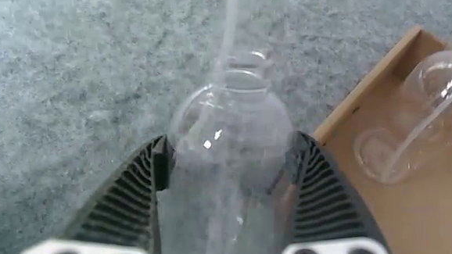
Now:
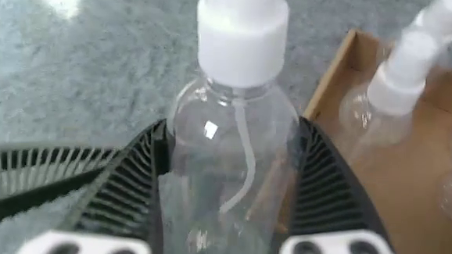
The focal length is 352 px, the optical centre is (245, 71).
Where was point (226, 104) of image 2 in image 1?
moved
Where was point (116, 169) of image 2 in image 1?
on the gripper
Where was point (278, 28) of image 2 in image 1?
moved
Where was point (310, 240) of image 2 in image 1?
on the gripper
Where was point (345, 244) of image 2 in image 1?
on the gripper
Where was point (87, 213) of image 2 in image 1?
on the gripper
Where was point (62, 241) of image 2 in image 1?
on the gripper
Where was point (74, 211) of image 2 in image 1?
on the gripper
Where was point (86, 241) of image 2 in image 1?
on the gripper
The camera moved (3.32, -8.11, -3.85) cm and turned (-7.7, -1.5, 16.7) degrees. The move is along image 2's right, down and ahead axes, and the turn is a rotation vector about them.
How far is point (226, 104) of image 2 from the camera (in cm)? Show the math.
Match in image 1: it moved, so can't triangulate
Depth ≈ 10.7 cm
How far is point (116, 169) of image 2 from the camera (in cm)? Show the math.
Match in image 1: it moves with the camera, so can't triangulate
Depth ≈ 10.3 cm
